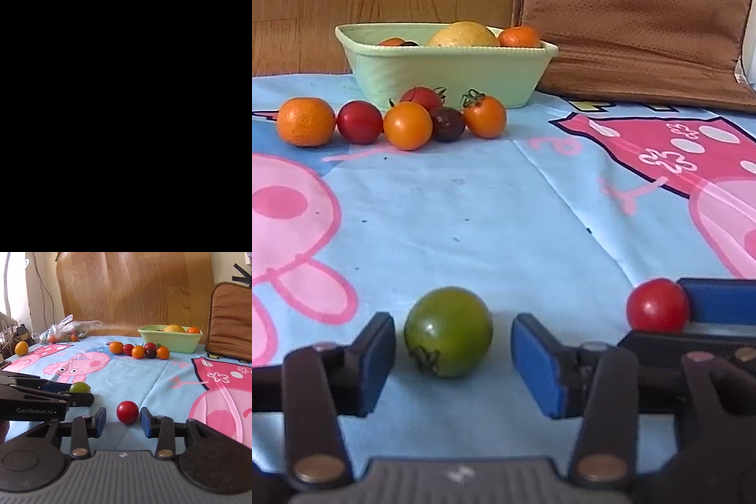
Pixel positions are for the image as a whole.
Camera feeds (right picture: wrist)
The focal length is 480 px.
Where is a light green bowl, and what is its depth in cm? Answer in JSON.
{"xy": [442, 74], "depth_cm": 34.9}
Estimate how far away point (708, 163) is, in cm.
32.8
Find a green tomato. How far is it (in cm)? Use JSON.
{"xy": [448, 331], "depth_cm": 14.2}
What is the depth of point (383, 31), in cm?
47.1
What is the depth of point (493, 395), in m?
0.150
